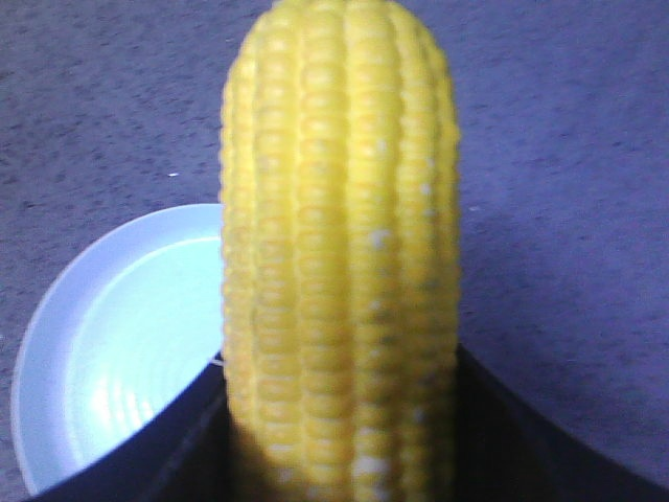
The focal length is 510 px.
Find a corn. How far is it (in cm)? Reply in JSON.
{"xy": [340, 136], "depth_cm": 8.1}
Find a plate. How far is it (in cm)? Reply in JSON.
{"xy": [123, 329], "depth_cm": 27.4}
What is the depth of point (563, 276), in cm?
27.7
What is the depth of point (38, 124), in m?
0.32
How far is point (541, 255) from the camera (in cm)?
28.1
